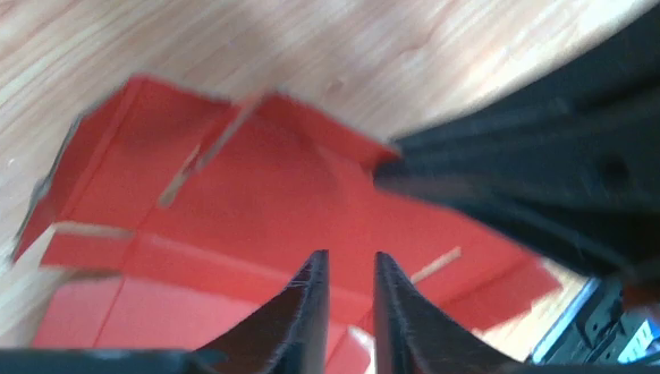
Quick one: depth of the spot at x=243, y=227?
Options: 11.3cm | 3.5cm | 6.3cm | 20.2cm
20.2cm
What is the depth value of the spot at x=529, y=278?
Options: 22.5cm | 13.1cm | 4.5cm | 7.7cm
22.5cm
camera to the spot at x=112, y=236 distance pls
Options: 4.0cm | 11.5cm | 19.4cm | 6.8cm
19.4cm
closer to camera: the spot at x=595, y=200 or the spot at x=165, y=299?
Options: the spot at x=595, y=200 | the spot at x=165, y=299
the spot at x=595, y=200
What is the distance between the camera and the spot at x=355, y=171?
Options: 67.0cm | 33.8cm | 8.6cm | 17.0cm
17.0cm
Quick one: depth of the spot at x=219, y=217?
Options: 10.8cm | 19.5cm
19.5cm
